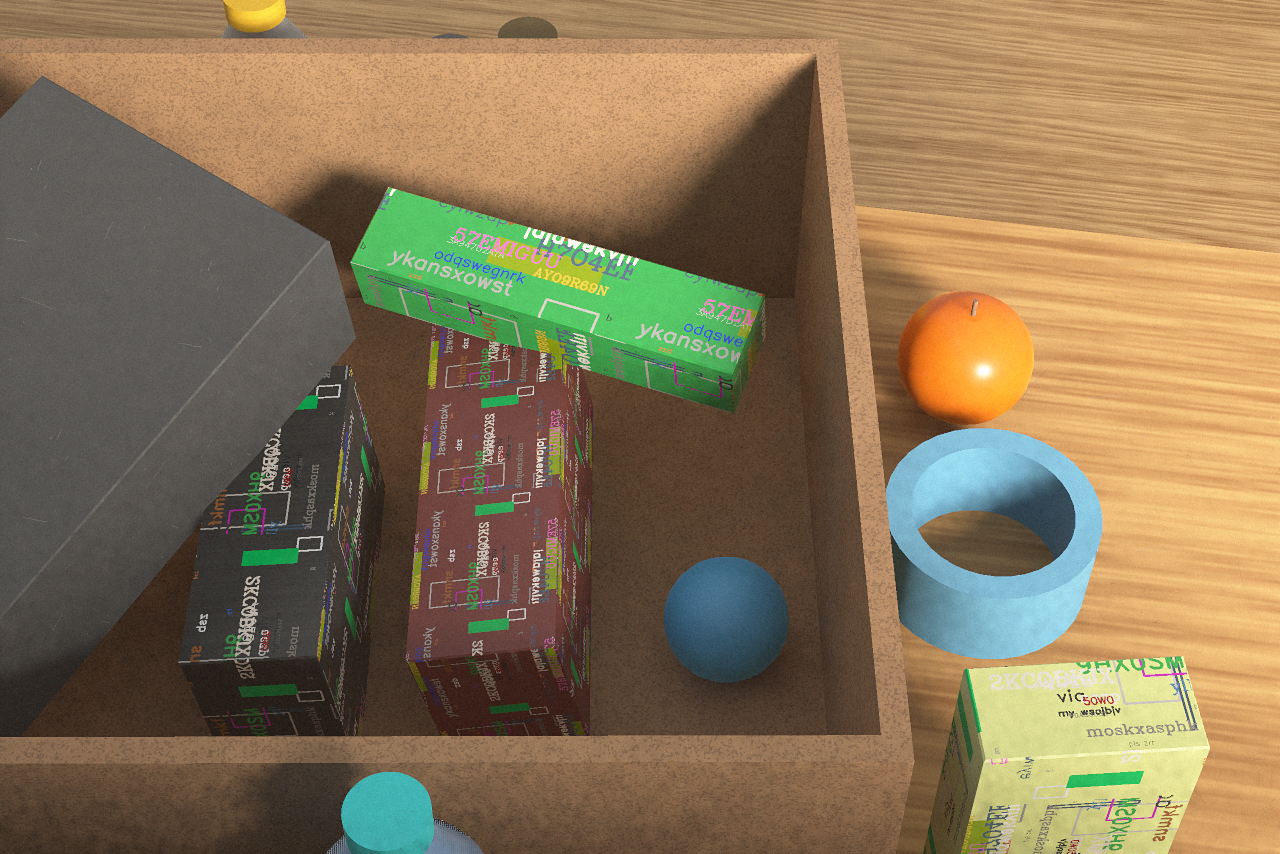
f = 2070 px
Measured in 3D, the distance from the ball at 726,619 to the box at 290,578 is 7.5 inches.
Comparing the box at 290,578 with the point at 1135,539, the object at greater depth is the point at 1135,539.
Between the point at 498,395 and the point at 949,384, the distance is 8.9 inches.
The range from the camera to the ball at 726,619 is 35.9 inches.
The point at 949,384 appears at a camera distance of 40.0 inches.
